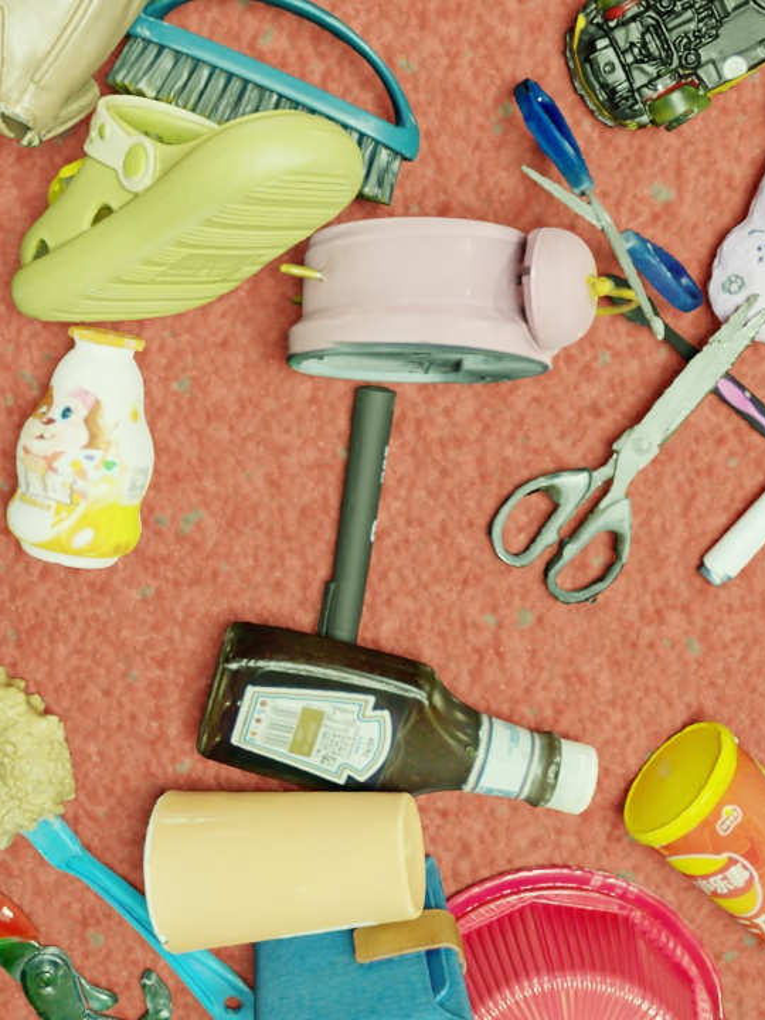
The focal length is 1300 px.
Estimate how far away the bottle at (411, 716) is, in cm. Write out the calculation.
Opposite edges: (210, 686), (595, 781)
Real size across the line of sight ≈ 19.7 cm
Size in pixels = sqrt((595 - 210)^2 + (781 - 686)^2) = 397 px
Depth = focal length * real size / size in pixels = 1300 * 19.7 / 397 = 64.5 cm
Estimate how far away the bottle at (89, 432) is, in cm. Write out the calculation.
Opposite edges: (109, 330), (63, 566)
Real size across the line of sight ≈ 11.3 cm
Size in pixels = sqrt((109 - 63)^2 + (566 - 330)^2) = 240 px
Depth = focal length * real size / size in pixels = 1300 * 11.3 / 240 = 61.2 cm
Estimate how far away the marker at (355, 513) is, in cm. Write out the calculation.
Opposite edges: (376, 386), (337, 639)
Real size across the line of sight ≈ 12.6 cm
Size in pixels = sqrt((376 - 337)^2 + (639 - 386)^2) = 256 px
Depth = focal length * real size / size in pixels = 1300 * 12.6 / 256 = 64.0 cm
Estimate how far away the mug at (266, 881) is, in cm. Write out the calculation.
Opposite edges: (142, 867), (424, 867)
Real size across the line of sight ≈ 13.6 cm
Size in pixels = 424 - 142 = 282 px
Depth = focal length * real size / size in pixels = 1300 * 13.6 / 282 = 62.7 cm
